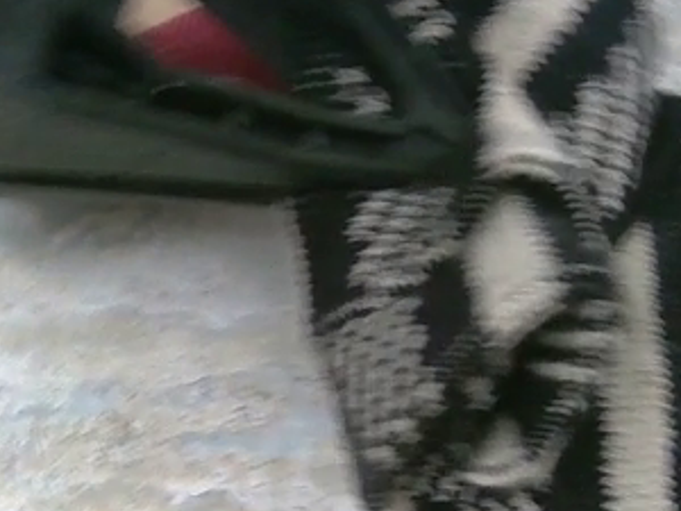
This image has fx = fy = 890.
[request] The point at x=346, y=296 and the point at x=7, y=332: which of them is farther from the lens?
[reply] The point at x=7, y=332, I'd say.
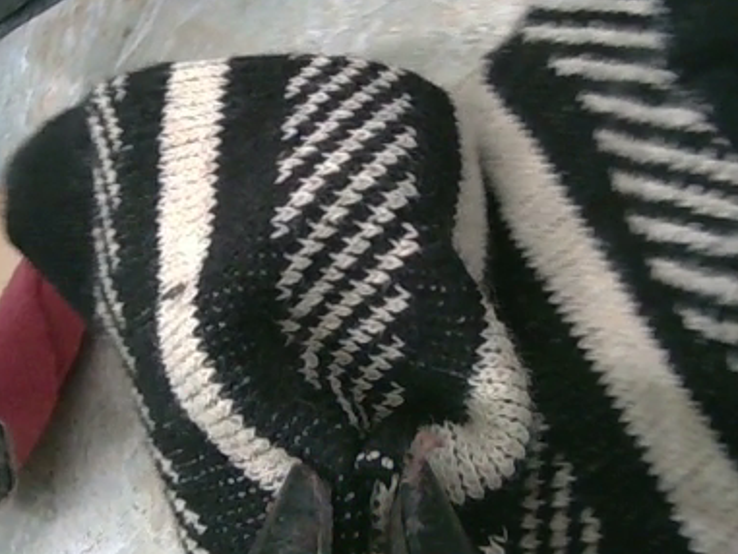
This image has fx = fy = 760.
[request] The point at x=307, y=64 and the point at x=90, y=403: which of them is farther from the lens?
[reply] The point at x=90, y=403, I'd say.
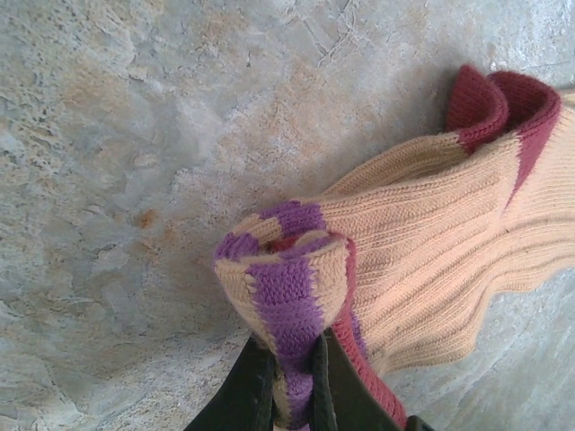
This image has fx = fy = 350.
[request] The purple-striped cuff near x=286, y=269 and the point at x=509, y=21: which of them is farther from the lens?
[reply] The point at x=509, y=21, I'd say.
